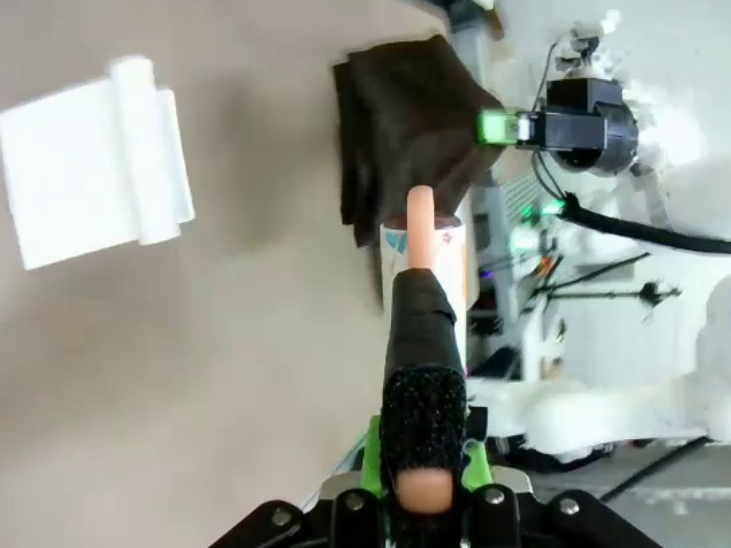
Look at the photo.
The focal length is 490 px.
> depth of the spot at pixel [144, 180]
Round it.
26 centimeters
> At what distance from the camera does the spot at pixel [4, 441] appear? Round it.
24 centimeters
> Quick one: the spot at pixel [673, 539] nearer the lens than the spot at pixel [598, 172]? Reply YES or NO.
NO
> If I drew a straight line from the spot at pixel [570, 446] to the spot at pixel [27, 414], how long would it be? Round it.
81 centimeters
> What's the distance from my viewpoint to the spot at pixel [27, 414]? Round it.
26 centimeters
